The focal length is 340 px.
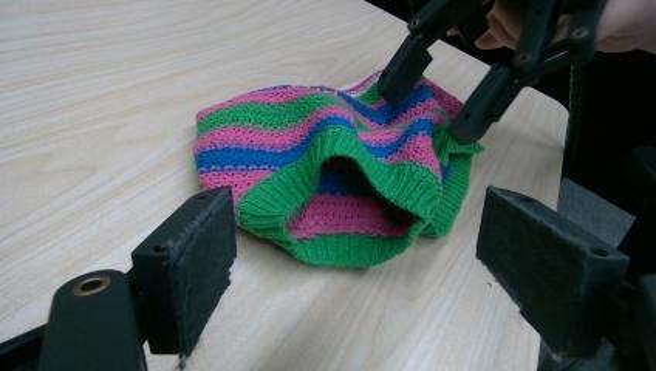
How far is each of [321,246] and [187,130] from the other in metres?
0.115

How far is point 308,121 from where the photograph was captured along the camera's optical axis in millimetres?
190

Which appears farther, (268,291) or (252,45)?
(252,45)

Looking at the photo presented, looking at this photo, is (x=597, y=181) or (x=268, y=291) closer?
(x=268, y=291)

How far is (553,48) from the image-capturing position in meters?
0.157

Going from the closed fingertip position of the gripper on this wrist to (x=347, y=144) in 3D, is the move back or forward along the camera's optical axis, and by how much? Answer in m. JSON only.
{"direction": "forward", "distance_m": 0.048}

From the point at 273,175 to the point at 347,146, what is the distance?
4.2 cm

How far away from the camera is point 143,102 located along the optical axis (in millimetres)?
218

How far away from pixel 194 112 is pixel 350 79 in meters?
0.153

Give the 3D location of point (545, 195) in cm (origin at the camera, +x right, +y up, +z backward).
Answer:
(17.8, -0.8, -27.3)

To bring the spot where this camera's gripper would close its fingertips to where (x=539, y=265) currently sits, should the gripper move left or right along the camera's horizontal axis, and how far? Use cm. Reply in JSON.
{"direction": "right", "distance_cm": 3.7}

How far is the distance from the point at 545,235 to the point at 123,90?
0.246 m

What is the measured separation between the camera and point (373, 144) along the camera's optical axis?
0.191 metres

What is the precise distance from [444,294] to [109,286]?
0.163m

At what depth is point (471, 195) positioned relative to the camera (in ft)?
0.809

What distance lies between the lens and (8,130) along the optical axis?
0.175 m

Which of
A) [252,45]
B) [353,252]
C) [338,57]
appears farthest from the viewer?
[338,57]

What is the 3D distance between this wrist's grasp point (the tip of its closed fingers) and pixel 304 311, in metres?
0.068

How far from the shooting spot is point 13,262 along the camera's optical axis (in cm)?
13.5

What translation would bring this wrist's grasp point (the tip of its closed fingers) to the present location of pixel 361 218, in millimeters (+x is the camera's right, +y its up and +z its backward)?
(8, -10, -69)

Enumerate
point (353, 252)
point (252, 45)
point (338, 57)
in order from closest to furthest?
1. point (353, 252)
2. point (252, 45)
3. point (338, 57)

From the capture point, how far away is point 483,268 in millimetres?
201

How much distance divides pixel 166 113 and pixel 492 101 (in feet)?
0.636

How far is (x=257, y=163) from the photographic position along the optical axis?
17.7 centimetres

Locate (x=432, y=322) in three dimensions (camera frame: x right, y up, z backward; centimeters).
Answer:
(5.2, -6.9, -16.8)

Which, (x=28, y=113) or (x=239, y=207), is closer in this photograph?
(x=239, y=207)

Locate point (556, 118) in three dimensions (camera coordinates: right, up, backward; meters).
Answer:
(0.266, 0.079, -0.389)
